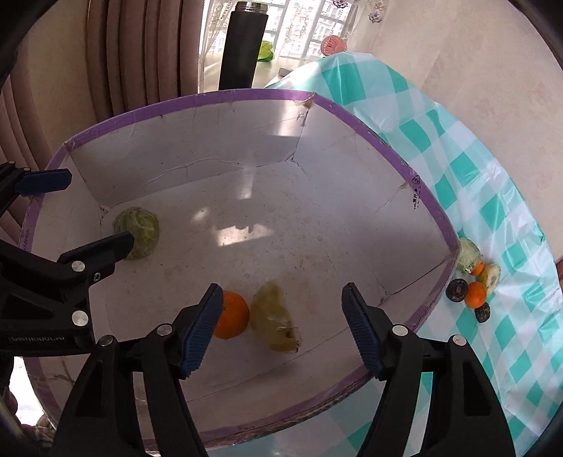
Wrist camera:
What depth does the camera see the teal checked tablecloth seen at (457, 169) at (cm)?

approx. 32.3 cm

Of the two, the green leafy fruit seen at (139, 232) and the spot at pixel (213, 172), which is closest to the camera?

the green leafy fruit seen at (139, 232)

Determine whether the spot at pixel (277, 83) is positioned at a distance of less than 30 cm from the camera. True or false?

true

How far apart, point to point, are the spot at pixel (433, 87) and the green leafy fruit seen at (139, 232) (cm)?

approx. 95.1 cm

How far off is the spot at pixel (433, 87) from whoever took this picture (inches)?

approx. 20.4 in

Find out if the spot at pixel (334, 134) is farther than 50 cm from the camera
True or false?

false

